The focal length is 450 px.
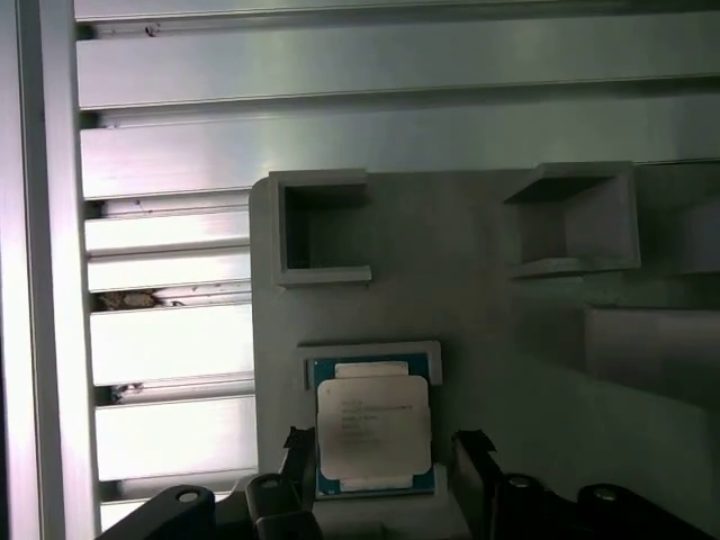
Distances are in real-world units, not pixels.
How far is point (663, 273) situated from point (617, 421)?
6.7 cm

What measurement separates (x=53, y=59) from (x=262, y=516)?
0.691ft

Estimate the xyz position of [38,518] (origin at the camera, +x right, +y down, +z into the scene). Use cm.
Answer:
(-13.3, 10.1, 18.3)

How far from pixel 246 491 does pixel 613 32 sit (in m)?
0.24

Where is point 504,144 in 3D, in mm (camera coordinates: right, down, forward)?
(64, -58, 197)

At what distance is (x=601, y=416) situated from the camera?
0.19 meters

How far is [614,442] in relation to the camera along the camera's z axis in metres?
0.19

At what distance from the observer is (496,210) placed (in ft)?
0.62

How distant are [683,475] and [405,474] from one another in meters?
0.12

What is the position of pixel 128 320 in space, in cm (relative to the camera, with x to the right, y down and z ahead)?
(-9.9, 1.9, 18.8)

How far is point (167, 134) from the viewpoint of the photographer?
0.630 ft

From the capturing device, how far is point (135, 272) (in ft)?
0.62

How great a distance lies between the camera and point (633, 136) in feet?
0.66

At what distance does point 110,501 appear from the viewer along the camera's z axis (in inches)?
7.37

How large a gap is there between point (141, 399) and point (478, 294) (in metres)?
0.15

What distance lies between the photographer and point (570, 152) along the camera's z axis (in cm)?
19.9

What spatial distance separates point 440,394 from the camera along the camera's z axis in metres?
0.19

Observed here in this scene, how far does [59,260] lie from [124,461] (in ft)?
0.30
